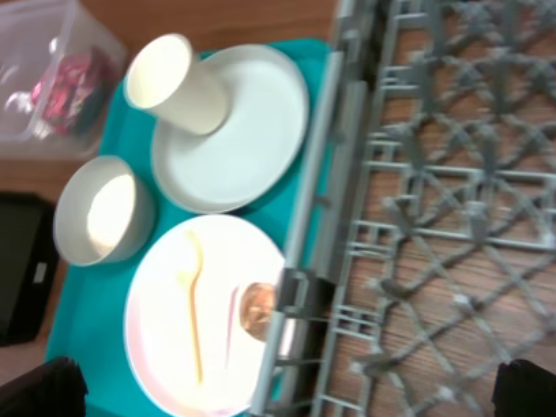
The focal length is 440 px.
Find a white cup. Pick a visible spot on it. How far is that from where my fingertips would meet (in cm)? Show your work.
Where the fingertips would meet: at (288, 382), depth: about 9.5 cm
White cup: at (173, 87), depth: about 41.6 cm
Ahead = object depth - fingertip depth = 41.6 - 9.5 = 32.1 cm
Right of the fingertips: about -10.9 cm
Down from the fingertips: about -15.9 cm
Straight-line distance = sqrt(ahead^2 + right^2 + down^2) = sqrt(32.1^2 + (-10.9)^2 + (-15.9)^2) = 37.4 cm
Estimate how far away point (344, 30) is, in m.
0.328
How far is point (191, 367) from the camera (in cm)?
41.6
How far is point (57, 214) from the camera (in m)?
0.493
